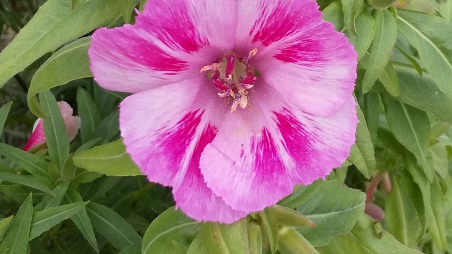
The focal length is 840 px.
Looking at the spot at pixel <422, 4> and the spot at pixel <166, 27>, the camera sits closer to the spot at pixel <166, 27>.
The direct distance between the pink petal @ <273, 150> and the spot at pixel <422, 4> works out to sixty millimetres.
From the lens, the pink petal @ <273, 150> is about one hundred seventy-nine millimetres away.
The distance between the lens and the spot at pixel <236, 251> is one hundred eighty-seven millimetres.
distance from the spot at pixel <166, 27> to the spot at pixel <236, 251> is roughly fifty-four millimetres
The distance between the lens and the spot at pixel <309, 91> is one hundred seventy-seven millimetres.
